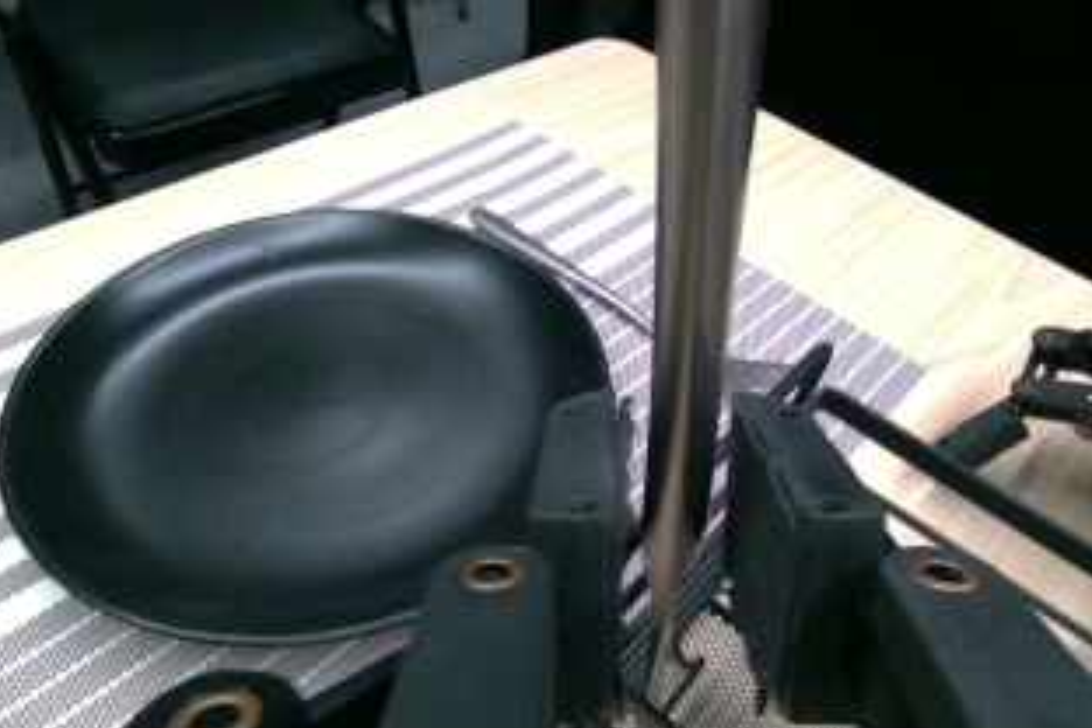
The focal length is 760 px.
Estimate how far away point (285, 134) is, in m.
1.395
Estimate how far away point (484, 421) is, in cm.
29.8
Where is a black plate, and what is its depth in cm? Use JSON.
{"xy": [285, 397], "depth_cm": 29.5}
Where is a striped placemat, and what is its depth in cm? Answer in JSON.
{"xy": [12, 673], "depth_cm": 22.6}
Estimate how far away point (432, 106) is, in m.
0.464
